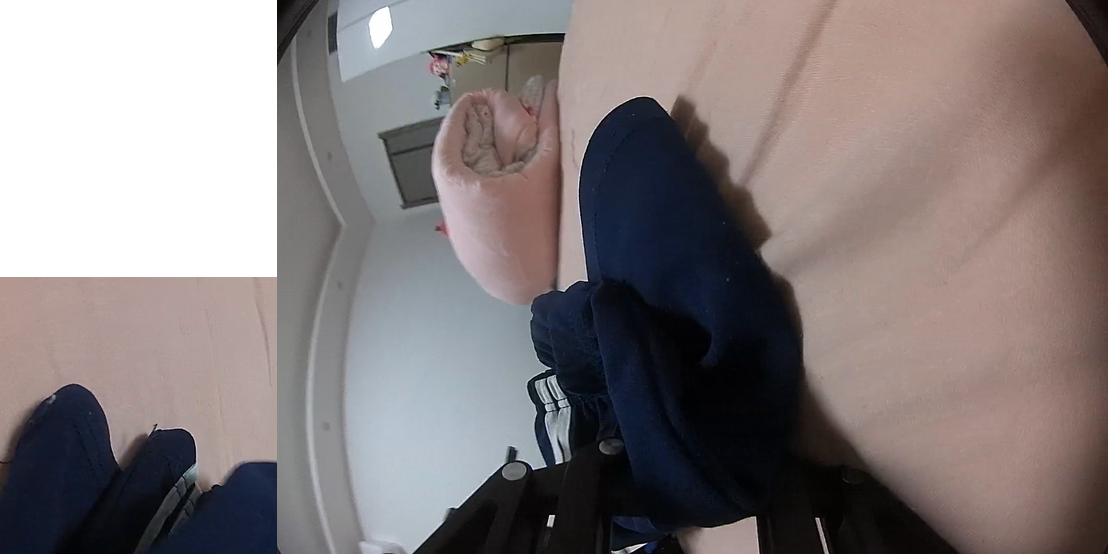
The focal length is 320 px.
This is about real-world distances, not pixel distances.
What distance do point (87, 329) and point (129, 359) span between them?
25 millimetres

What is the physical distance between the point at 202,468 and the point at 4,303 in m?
0.13

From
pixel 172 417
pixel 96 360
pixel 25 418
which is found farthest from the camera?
pixel 172 417

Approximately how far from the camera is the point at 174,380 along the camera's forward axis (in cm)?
16.3

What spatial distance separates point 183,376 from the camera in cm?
16.8

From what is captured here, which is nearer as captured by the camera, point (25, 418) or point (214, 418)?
point (25, 418)

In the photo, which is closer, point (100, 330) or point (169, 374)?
point (100, 330)

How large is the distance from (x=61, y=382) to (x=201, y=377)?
0.311 feet

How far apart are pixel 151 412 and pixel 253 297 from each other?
183mm

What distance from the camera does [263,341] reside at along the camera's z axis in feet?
0.89

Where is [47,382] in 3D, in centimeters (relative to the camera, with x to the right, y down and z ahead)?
(-3.2, -1.2, 10.8)

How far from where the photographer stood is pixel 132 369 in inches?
5.54

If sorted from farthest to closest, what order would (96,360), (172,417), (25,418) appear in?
(172,417)
(96,360)
(25,418)

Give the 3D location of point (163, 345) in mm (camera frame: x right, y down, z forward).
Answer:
(11, -35, 159)

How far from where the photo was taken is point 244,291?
0.25 metres

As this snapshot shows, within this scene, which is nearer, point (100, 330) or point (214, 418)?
point (100, 330)

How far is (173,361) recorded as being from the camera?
164mm

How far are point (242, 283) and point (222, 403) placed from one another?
118 millimetres

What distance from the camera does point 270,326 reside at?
29.1 centimetres

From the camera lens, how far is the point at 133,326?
0.471ft

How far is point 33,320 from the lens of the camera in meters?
0.11

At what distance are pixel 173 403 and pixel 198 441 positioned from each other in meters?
0.03

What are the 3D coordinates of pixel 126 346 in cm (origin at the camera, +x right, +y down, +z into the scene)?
(-0.6, -3.0, 13.9)
